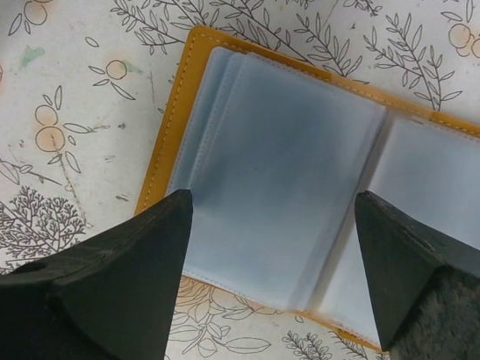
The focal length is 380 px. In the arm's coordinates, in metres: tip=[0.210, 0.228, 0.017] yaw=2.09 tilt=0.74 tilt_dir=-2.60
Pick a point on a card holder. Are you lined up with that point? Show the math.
Card holder: at (282, 138)
Spot straight below the gripper: (272, 200)
Offset right in the picture ≈ 0.004 m
Offset up in the picture ≈ 0.024 m
Picture right, in the arm's axes = (cos(yaw), sin(yaw)) = (cos(2.09), sin(2.09)) = (-0.496, 0.868)
Picture up, in the arm's axes = (-sin(yaw), cos(yaw)) = (-0.868, -0.496)
Move = offset right × picture right + offset up × picture up = 0.004 × (-0.496, 0.868) + 0.024 × (-0.868, -0.496) = (-0.023, -0.008) m
Goal = tip + move = (0.210, 0.228) + (-0.023, -0.008) = (0.187, 0.220) m
Distance to move = √((-0.023)² + (-0.008)²) = 0.024 m
Lined up (within 0.02 m)? 0.024 ≥ 0.02, so no
